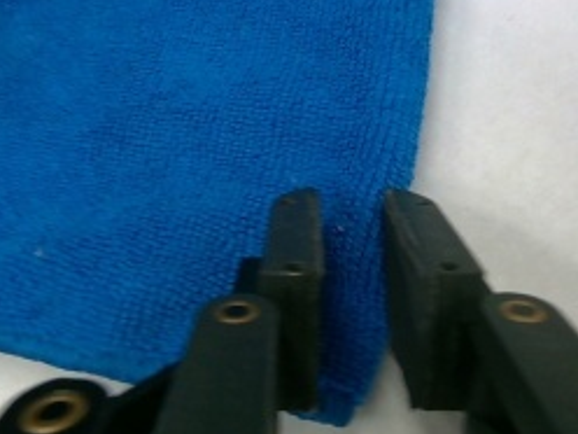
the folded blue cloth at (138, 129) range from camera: 136mm
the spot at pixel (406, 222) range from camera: 82mm
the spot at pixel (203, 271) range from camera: 104mm
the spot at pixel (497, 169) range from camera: 115mm
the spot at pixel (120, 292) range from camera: 109mm
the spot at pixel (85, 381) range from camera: 63mm
